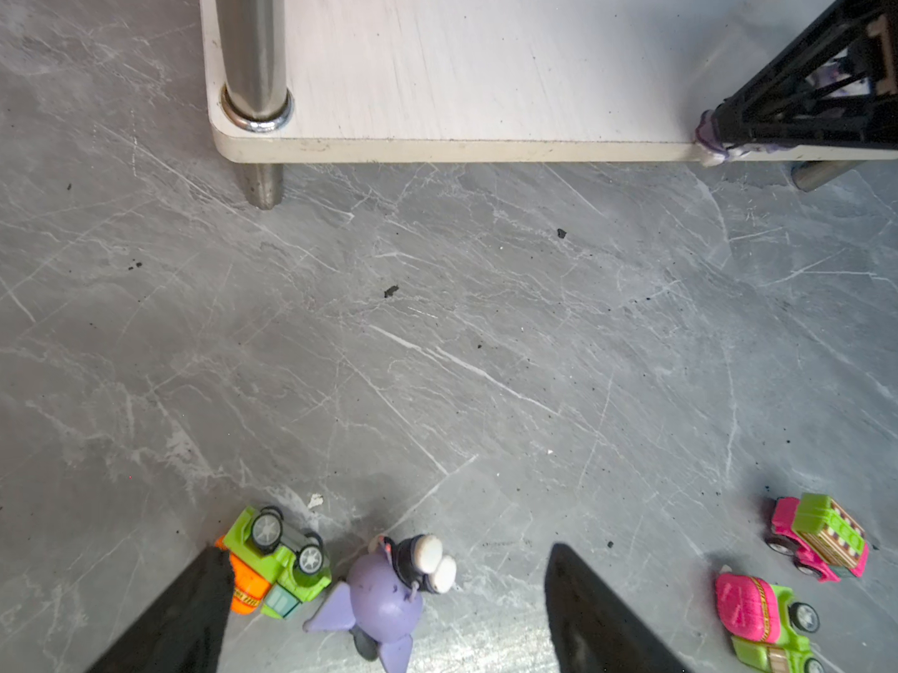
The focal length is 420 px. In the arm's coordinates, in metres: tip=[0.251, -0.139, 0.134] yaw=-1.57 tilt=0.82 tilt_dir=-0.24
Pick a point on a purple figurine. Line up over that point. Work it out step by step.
Purple figurine: at (371, 607)
Spot straight below the gripper: (322, 523)
Gap right in the image ~ 0.018 m
Gap up in the image ~ -0.028 m
Image right, in the arm's axes = (cos(yaw), sin(yaw)) = (cos(-1.57), sin(-1.57)) = (0.001, -1.000)
Image up, in the arm's axes = (-sin(yaw), cos(yaw)) = (1.000, 0.001)
Move = gap right * image right + gap up * image up = 0.018 * (0.001, -1.000) + (-0.028) * (1.000, 0.001) = (-0.028, -0.018) m
Goal = tip + move = (0.251, -0.139) + (-0.028, -0.018) = (0.223, -0.157) m
Length of the move = sqrt((-0.028)**2 + (-0.018)**2) = 0.033 m
Lined up already (within 0.02 m)? 0.033 >= 0.02, so no
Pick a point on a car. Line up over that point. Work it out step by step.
Car: at (280, 557)
Spot straight below the gripper: (322, 523)
Gap right in the image ~ -0.020 m
Gap up in the image ~ -0.009 m
Image right, in the arm's axes = (cos(yaw), sin(yaw)) = (cos(-1.57), sin(-1.57)) = (0.001, -1.000)
Image up, in the arm's axes = (-sin(yaw), cos(yaw)) = (1.000, 0.001)
Move = gap right * image right + gap up * image up = -0.020 * (0.001, -1.000) + (-0.009) * (1.000, 0.001) = (-0.009, 0.020) m
Goal = tip + move = (0.251, -0.139) + (-0.009, 0.020) = (0.242, -0.119) m
Length of the move = sqrt((-0.009)**2 + 0.020**2) = 0.022 m
Lined up already (within 0.02 m)? 0.022 >= 0.02, so no
